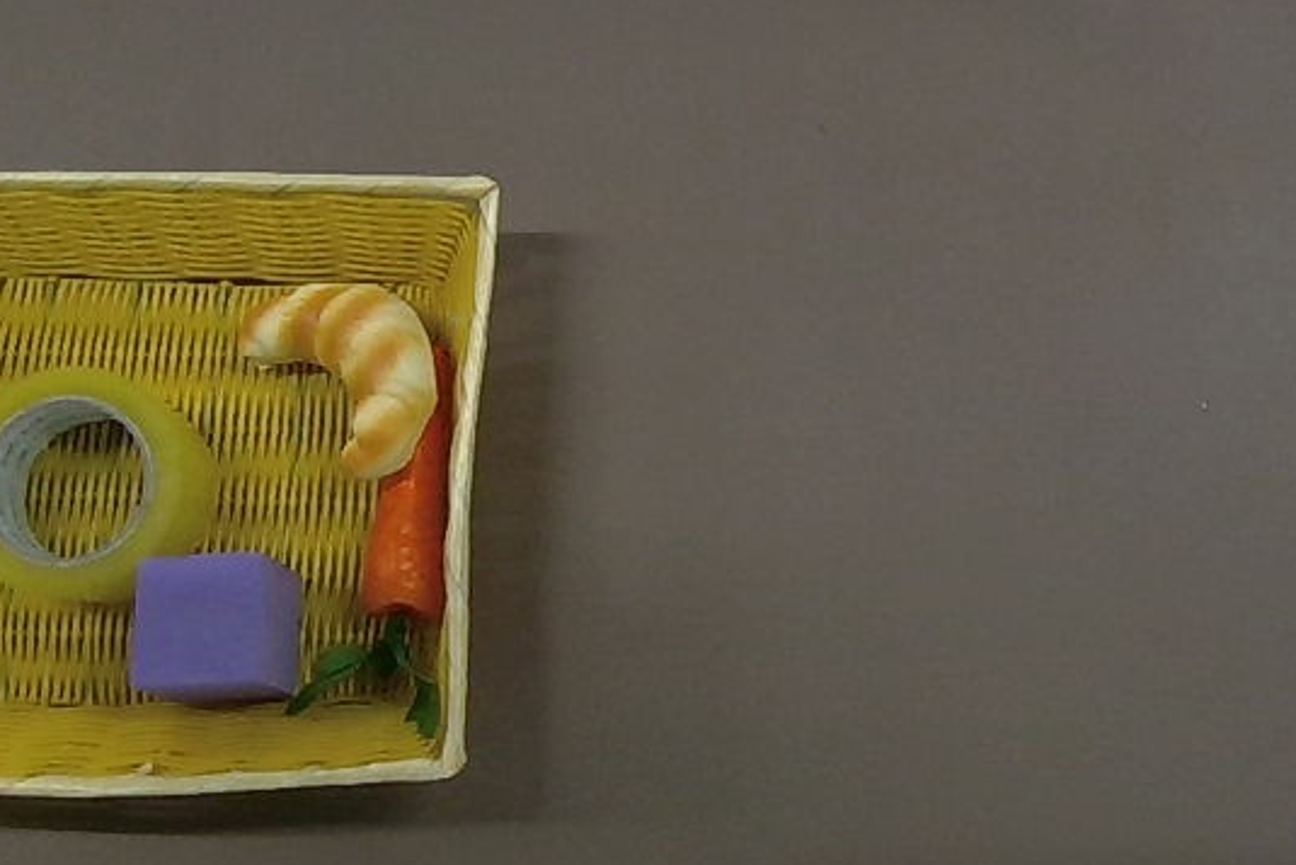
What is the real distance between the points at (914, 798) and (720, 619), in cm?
13.6
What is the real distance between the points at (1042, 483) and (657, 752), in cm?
24.6
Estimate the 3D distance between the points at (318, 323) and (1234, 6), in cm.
52.2
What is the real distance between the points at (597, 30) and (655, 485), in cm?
25.5
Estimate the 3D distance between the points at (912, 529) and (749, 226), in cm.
18.5
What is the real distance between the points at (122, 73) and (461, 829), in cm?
44.5
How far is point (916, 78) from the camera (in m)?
0.910
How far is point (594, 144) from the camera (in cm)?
90.0
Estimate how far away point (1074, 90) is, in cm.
90.9
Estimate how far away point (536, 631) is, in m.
0.863
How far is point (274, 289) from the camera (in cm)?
87.7
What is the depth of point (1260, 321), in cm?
89.2
